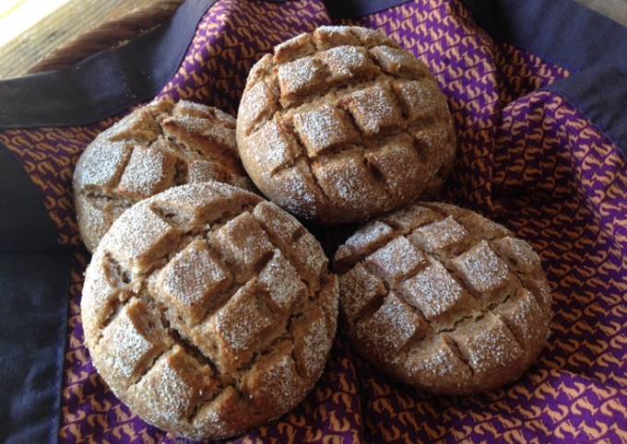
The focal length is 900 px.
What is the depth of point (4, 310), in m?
0.440
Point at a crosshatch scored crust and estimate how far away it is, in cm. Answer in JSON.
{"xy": [208, 309], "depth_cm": 38.2}
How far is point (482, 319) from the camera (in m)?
0.413
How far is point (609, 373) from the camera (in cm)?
42.4
